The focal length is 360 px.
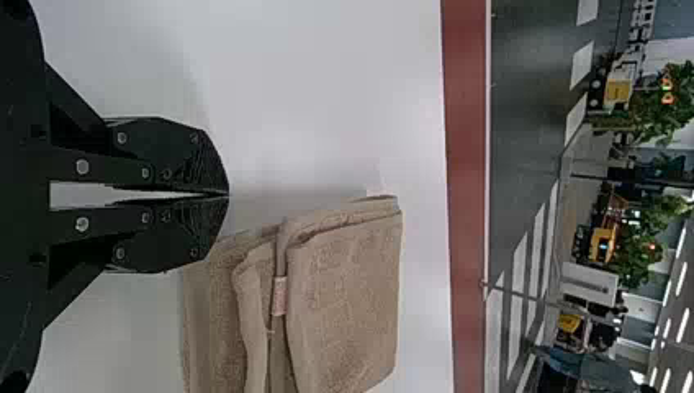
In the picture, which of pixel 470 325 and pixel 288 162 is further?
pixel 470 325

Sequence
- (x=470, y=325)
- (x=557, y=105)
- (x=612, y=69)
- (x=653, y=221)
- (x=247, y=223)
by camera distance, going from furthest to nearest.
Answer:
(x=653, y=221), (x=612, y=69), (x=557, y=105), (x=470, y=325), (x=247, y=223)

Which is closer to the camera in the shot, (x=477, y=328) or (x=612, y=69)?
(x=477, y=328)

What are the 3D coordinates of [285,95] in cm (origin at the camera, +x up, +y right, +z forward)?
(7.4, -4.6, 26.3)

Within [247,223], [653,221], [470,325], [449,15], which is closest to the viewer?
[247,223]

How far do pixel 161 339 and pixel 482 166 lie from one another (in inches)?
120.81

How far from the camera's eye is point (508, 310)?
4334mm

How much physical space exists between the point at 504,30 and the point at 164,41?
129.52 inches

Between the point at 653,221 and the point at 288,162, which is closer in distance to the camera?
the point at 288,162

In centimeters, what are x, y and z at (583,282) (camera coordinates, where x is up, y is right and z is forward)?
(-163.9, 443.2, 658.9)

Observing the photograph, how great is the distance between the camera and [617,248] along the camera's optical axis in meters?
8.635

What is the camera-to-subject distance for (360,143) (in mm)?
339

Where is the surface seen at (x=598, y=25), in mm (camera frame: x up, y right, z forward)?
(3269, 4832, 6751)

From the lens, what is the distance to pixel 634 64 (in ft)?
24.881

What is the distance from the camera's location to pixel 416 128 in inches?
16.16

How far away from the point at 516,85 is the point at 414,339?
345.4 cm

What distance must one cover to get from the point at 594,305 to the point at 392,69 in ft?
28.187

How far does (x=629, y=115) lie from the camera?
7157 millimetres

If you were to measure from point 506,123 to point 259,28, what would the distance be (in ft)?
11.341

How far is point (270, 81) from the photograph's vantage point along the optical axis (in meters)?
0.250

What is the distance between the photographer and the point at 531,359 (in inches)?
244.33

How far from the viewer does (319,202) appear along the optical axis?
0.311 metres

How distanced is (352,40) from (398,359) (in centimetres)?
39.6
